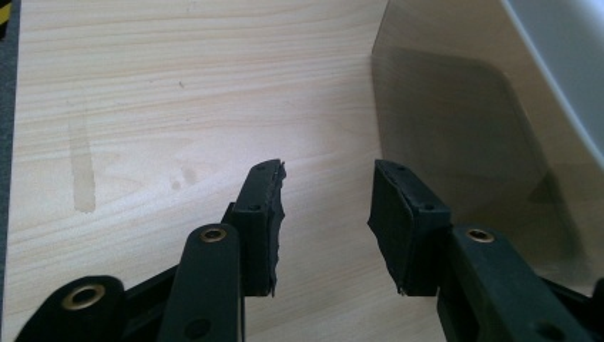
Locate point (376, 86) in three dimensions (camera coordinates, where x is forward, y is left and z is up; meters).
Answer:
(0.230, -0.056, 0.063)

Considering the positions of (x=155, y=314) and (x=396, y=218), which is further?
(x=396, y=218)

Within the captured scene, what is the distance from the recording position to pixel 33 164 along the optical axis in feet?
0.529

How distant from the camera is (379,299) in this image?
158 millimetres

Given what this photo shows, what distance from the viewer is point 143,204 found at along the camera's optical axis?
0.161 metres

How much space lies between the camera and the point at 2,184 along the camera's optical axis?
0.155 m

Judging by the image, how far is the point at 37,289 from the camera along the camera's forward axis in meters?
0.135

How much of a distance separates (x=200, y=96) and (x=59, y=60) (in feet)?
0.301

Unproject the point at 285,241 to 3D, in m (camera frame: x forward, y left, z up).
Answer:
(0.165, 0.009, -0.037)

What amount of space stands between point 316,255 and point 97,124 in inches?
5.77

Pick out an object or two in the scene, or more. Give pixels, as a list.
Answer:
- white lidded box (563,64)

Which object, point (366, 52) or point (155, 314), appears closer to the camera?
point (155, 314)

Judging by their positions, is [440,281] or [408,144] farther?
[408,144]

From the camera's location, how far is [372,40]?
259mm

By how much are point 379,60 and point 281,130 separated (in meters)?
0.095

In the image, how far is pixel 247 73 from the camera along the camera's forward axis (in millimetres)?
217

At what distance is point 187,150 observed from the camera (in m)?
0.181

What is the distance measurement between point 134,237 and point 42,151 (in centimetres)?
7.3
